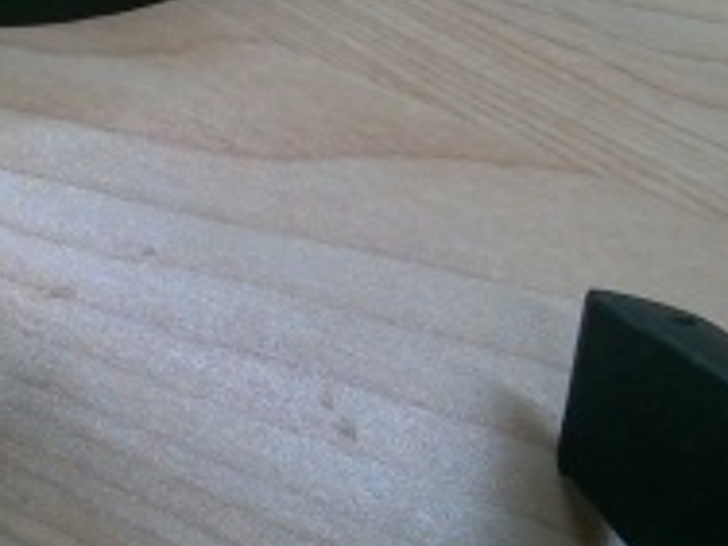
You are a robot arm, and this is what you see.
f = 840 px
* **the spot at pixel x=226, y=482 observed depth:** 9.9 cm
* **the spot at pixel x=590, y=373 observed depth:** 9.1 cm
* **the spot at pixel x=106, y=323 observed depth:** 10.7 cm
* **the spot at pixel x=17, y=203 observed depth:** 11.4 cm
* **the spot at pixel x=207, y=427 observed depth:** 10.2 cm
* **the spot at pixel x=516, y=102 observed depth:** 13.7 cm
